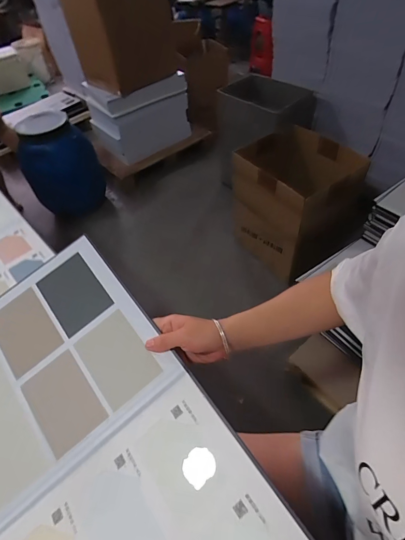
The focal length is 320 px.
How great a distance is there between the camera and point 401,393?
0.795 feet

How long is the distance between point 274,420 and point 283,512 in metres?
0.98

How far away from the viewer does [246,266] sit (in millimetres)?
1537

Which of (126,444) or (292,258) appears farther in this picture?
(292,258)

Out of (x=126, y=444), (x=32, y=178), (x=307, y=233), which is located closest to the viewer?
(x=126, y=444)

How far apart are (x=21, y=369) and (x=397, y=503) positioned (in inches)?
18.46

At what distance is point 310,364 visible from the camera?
1125 millimetres

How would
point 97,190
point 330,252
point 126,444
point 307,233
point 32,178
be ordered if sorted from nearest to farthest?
point 126,444
point 307,233
point 330,252
point 32,178
point 97,190

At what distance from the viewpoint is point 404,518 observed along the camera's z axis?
9.43 inches

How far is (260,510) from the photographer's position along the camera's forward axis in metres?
0.33

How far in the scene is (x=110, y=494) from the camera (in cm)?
36.8

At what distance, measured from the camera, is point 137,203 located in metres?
2.15

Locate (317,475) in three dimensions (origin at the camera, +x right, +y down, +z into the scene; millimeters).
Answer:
(177, 316, 488)

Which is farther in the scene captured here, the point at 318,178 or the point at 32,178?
the point at 32,178

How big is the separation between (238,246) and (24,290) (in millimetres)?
1208

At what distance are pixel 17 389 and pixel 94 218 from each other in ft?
5.86

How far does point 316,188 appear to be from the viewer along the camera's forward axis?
112.9 centimetres

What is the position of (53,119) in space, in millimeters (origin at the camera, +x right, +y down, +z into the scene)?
(-773, -783, 1640)

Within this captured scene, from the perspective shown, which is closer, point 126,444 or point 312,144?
point 126,444

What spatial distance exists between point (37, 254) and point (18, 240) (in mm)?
90

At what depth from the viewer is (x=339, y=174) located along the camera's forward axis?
1.19 metres

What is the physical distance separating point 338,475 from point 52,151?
1.87 metres

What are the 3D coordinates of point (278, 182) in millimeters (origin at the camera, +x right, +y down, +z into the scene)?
(283, -330, 1181)
